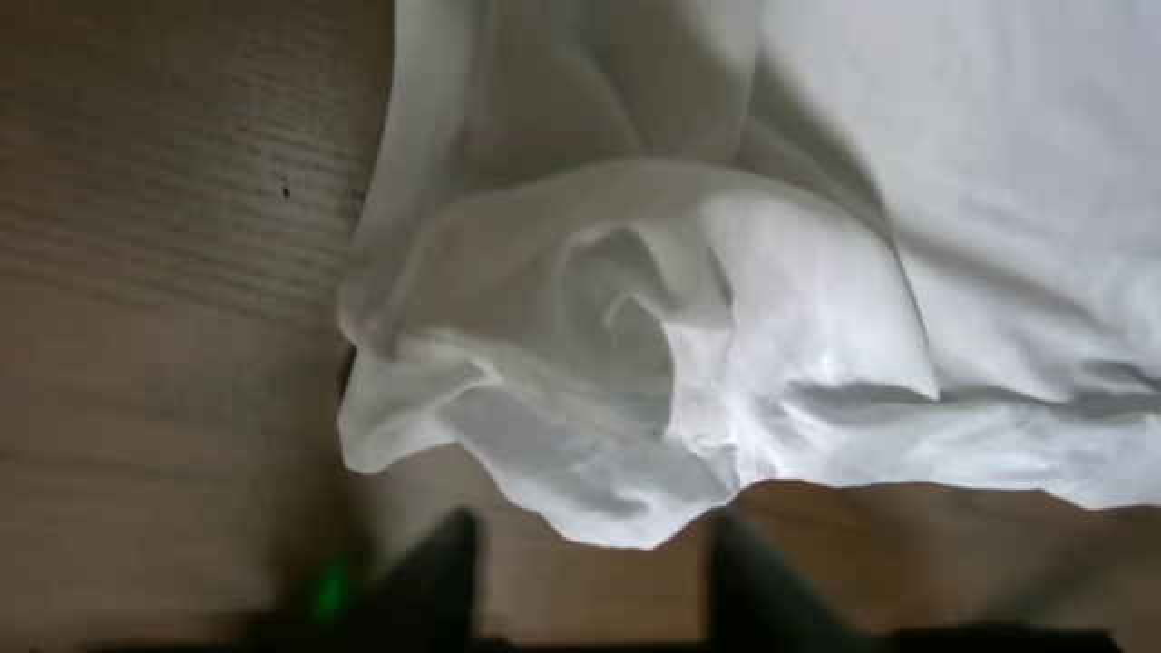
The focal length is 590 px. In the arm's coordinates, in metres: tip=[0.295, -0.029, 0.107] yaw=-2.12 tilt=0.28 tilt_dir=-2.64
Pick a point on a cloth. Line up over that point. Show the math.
Cloth: at (759, 233)
Where the gripper would land: (511, 291)
Error right in the picture ≈ 0.074 m
Error up in the picture ≈ 0.007 m
Picture right, in the arm's axes = (cos(yaw), sin(yaw)) = (cos(-2.12), sin(-2.12)) = (-0.522, -0.853)
Picture up, in the arm's axes = (-sin(yaw), cos(yaw)) = (0.853, -0.522)
Move = error right * picture right + error up * picture up = 0.074 * (-0.522, -0.853) + 0.007 * (0.853, -0.522) = (-0.033, -0.067) m
New position = tip + move = (0.295, -0.029) + (-0.033, -0.067) = (0.262, -0.096) m
Distance to move = sqrt((-0.033)^2 + (-0.067)^2) = 0.075 m
Lined up before moving (within 0.02 m)? 0.075 >= 0.02, so no
